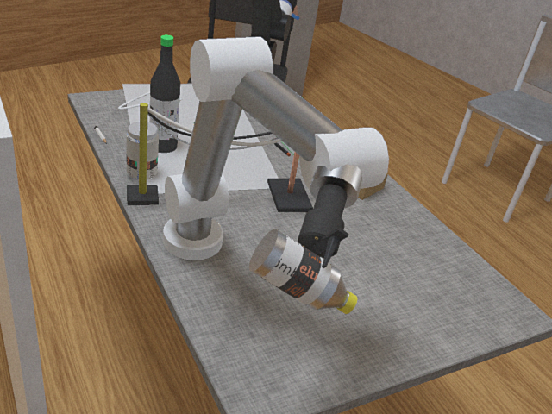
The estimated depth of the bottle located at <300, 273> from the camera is 0.80 meters.
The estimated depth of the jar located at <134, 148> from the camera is 1.41 meters.
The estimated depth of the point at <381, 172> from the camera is 0.96 meters.
